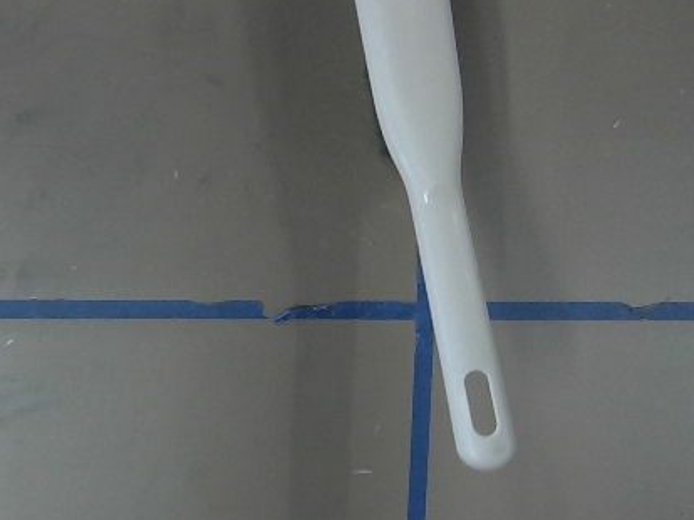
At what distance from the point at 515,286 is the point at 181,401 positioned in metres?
0.186

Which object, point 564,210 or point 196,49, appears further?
point 564,210

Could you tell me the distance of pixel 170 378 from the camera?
0.401 m

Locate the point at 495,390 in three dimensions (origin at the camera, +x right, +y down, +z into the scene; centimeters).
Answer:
(6.3, 5.5, 33.1)

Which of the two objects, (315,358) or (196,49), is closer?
(196,49)

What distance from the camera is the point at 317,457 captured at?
41.6cm

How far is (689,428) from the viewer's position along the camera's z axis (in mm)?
434

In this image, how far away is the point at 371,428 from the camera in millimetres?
417

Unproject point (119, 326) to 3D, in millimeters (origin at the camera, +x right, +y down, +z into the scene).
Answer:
(-117, 34, 394)

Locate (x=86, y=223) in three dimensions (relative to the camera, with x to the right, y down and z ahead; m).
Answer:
(-0.131, -0.018, 0.384)

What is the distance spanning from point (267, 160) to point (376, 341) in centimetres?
11.0

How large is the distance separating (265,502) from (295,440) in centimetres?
3.9

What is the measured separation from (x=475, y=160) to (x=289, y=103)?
9.8 cm

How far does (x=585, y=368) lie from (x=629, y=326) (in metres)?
0.032

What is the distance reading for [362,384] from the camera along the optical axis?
16.23 inches

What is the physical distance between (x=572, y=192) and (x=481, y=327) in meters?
0.110

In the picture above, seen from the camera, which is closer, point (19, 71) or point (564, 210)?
point (19, 71)

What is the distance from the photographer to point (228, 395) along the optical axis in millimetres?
406

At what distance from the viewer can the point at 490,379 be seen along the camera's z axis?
0.332 m

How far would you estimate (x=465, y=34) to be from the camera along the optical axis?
15.21 inches

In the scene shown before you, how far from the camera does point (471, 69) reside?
0.390 metres
